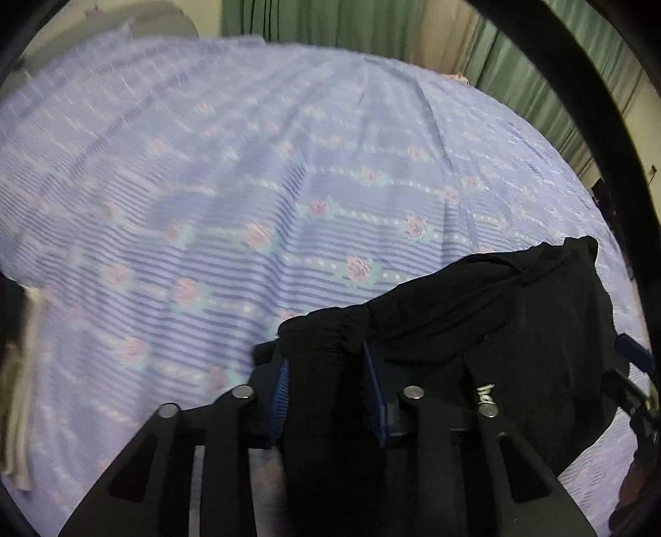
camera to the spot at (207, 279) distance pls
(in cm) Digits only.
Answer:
17.0
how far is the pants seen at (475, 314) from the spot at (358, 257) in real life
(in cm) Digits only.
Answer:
9.8
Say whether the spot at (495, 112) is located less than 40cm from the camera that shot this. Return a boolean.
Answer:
false
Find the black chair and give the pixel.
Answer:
black chair not visible
